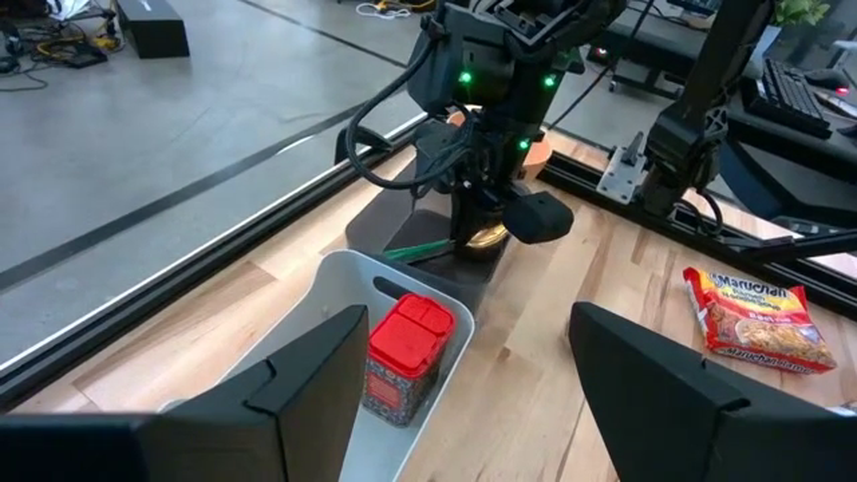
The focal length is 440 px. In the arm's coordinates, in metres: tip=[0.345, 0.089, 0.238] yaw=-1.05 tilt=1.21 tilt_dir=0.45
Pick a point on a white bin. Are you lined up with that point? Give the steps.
White bin: at (334, 289)
Spot straight below the gripper: below the picture
Offset right in the picture ≈ -0.061 m
Offset up in the picture ≈ 0.194 m
Picture right, in the arm's axes = (cos(yaw), sin(yaw)) = (cos(-1.05), sin(-1.05)) = (0.498, -0.867)
Picture up, in the arm's axes = (-sin(yaw), cos(yaw)) = (0.867, 0.498)
Move = offset right · picture right + offset up · picture up = -0.061 · (0.498, -0.867) + 0.194 · (0.867, 0.498) = (0.138, 0.149) m
New position = tip + move = (0.345, 0.089) + (0.138, 0.149) = (0.483, 0.238) m
Distance to move = √(0.138² + 0.149²) = 0.203 m
Lined up (within 0.02 m)? 0.203 ≥ 0.02, so no
